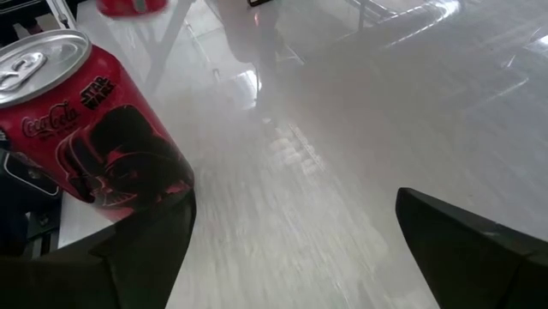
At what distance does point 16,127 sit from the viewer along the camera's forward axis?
0.109 metres

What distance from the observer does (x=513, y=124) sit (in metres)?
0.207

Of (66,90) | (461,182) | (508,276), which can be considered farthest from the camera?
(461,182)

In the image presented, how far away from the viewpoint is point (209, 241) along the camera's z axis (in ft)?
0.619

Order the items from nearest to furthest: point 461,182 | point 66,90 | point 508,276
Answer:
1. point 508,276
2. point 66,90
3. point 461,182

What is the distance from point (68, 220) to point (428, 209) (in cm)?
24.4

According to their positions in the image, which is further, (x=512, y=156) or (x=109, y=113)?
(x=512, y=156)

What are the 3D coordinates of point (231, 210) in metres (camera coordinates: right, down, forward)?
(-0.031, 0.040, 0.200)

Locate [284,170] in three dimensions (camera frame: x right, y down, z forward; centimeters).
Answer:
(0.8, 1.2, 21.4)

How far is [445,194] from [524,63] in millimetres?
162

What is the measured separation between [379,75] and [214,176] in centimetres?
17.7

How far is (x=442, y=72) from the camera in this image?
0.822 ft

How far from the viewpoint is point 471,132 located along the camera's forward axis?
20.8 centimetres

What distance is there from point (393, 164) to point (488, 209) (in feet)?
0.204

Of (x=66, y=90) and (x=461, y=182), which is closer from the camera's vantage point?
(x=66, y=90)

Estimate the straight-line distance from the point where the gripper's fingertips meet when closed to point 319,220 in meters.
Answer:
0.083

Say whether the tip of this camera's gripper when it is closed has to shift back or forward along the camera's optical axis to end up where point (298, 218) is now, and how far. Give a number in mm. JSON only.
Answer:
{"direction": "forward", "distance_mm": 80}

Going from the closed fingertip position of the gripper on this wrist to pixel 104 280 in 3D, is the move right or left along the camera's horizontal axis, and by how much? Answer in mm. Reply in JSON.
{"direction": "left", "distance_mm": 44}

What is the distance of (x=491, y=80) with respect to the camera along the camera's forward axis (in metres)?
0.237

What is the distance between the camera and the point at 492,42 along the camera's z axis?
10.43 inches

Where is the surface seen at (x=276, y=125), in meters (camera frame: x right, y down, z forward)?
(0.001, -0.025, 0.242)

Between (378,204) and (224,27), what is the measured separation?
0.295 meters

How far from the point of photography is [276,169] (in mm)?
215

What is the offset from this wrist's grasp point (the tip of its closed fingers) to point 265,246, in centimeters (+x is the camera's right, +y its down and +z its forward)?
(-1.7, 4.1, 7.2)

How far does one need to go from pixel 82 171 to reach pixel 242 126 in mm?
137

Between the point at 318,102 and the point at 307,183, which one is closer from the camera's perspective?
the point at 307,183

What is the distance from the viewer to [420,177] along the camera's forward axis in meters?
0.193
